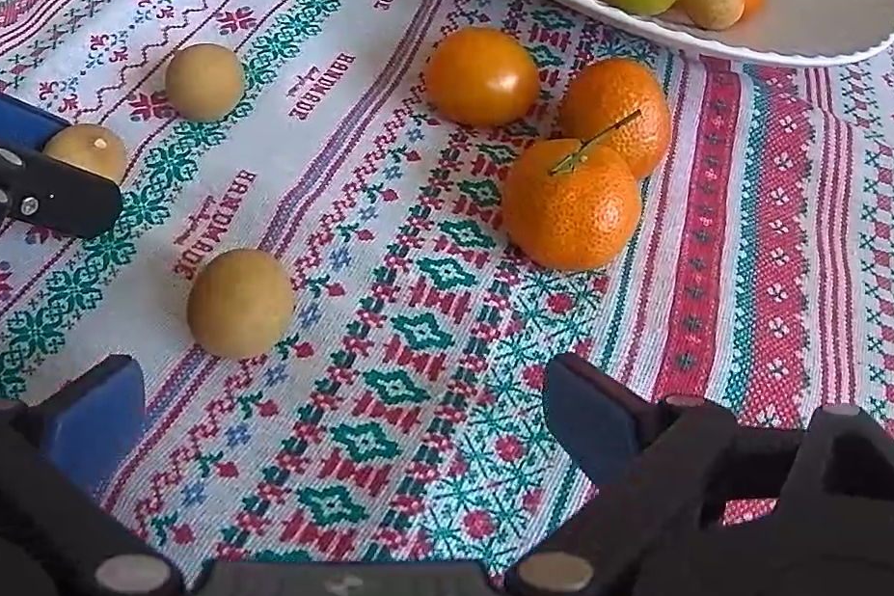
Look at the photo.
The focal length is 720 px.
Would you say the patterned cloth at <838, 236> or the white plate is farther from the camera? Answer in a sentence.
The more distant is the white plate.
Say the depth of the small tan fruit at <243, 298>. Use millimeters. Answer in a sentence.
That's 167 millimeters.
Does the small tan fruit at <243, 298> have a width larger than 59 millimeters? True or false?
false
